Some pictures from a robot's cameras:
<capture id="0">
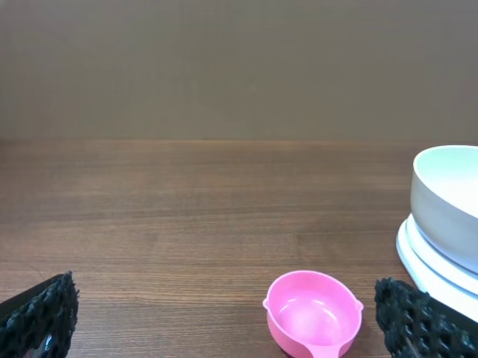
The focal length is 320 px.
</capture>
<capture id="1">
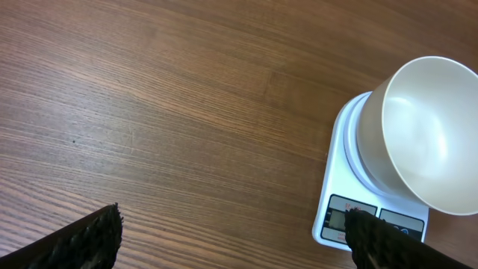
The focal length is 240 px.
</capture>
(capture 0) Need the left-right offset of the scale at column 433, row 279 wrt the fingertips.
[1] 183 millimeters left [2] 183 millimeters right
[2]
